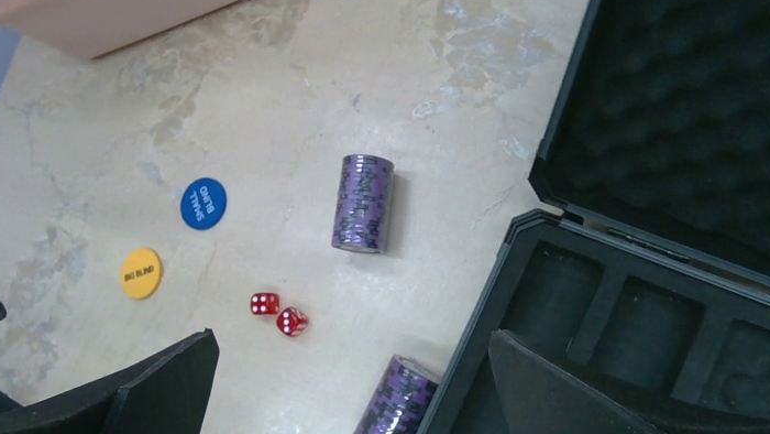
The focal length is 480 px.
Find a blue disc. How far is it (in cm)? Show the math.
Pixel: (205, 194)
Endpoints: (191, 227), (215, 180)
Apparent span = sqrt((215 - 191)**2 + (227 - 180)**2) = 53 px
True span ~ 4.8 cm
Depth = focal length * true span / apparent span = 480 * 4.8 / 53 = 43.5 cm
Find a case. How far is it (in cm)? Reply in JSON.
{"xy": [655, 285], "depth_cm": 26.4}
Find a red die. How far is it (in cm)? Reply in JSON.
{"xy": [292, 318], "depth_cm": 36.8}
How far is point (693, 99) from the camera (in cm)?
23.7
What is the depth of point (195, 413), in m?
0.124
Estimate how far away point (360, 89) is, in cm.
40.9
